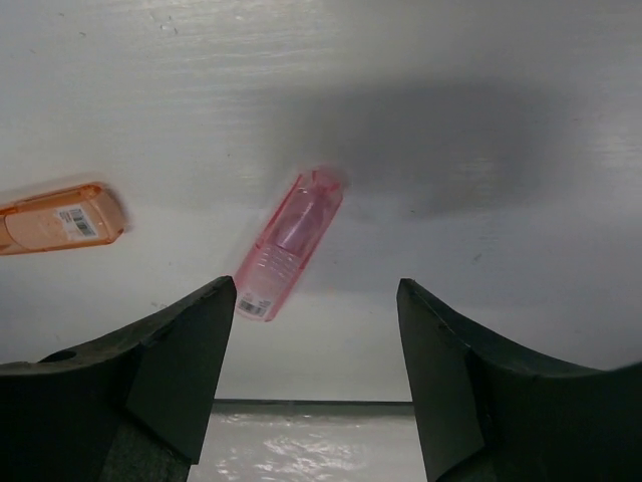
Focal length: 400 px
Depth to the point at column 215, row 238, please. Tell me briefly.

Approximately 0.183 m.

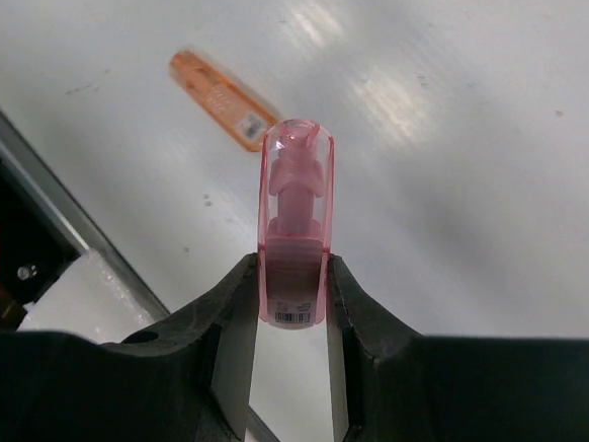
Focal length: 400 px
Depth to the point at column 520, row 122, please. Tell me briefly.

Approximately 0.220 m.

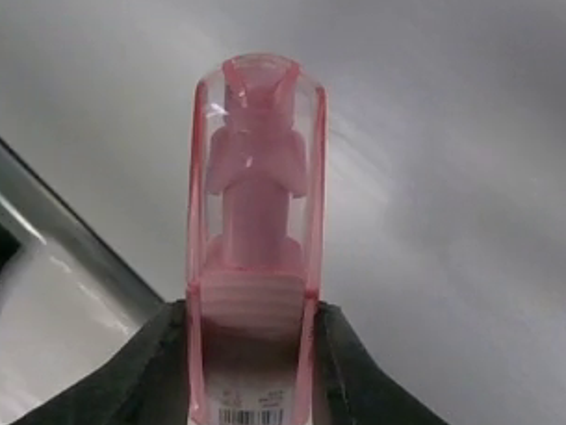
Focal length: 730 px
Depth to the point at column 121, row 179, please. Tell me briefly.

Approximately 0.243 m.

